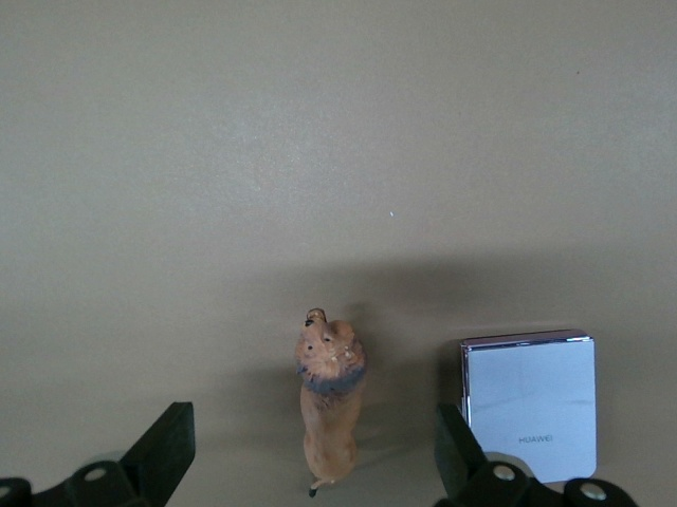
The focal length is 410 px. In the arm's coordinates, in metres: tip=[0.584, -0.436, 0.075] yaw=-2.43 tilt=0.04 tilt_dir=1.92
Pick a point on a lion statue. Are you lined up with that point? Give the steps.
Lion statue: at (329, 407)
Spot straight below the gripper: (318, 395)
Error right in the picture ≈ 0.004 m
Error up in the picture ≈ -0.011 m
Picture right, in the arm's axes = (cos(yaw), sin(yaw)) = (cos(-2.43), sin(-2.43)) = (-0.757, -0.653)
Picture up, in the arm's axes = (-sin(yaw), cos(yaw)) = (0.653, -0.757)
Move = error right × picture right + error up × picture up = 0.004 × (-0.757, -0.653) + (-0.011) × (0.653, -0.757) = (-0.010, 0.006) m
New position = tip + move = (0.584, -0.436) + (-0.010, 0.006) = (0.574, -0.430) m
Length of the move = √((-0.010)² + 0.006²) = 0.012 m
Lined up (within 0.02 m)? 0.012 < 0.02, so yes
